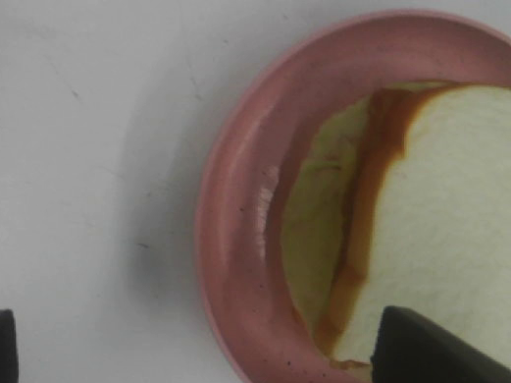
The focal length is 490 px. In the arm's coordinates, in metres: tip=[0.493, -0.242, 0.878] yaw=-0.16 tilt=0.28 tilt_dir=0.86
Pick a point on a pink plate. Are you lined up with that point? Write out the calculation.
Pink plate: at (372, 51)
Where the gripper would land: (153, 248)
Offset right in the image ≈ 0.105 m
Offset up in the image ≈ 0.097 m
Image right, in the arm's axes = (cos(yaw), sin(yaw)) = (cos(-0.16), sin(-0.16)) = (0.987, -0.159)
Image up, in the arm's axes = (-sin(yaw), cos(yaw)) = (0.159, 0.987)
Move = offset right × image right + offset up × image up = 0.105 × (0.987, -0.159) + 0.097 × (0.159, 0.987) = (0.119, 0.079) m
Target = tip + move = (0.493, -0.242) + (0.119, 0.079) = (0.612, -0.163) m
Distance to move = √(0.119² + 0.079²) = 0.143 m
Lined up (within 0.02 m)? 0.143 ≥ 0.02, so no
